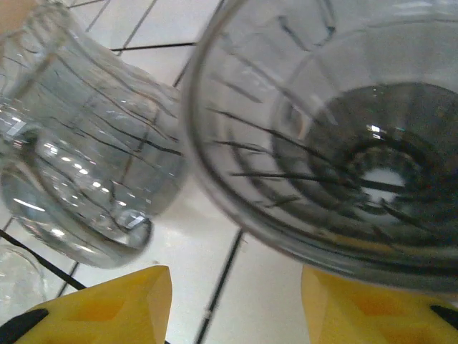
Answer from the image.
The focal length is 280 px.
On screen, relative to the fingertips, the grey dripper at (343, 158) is higher.
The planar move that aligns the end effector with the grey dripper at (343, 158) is 5.2 cm to the right and 2.0 cm up.
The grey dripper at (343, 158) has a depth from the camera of 13.3 cm.
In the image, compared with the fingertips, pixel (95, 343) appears lower.
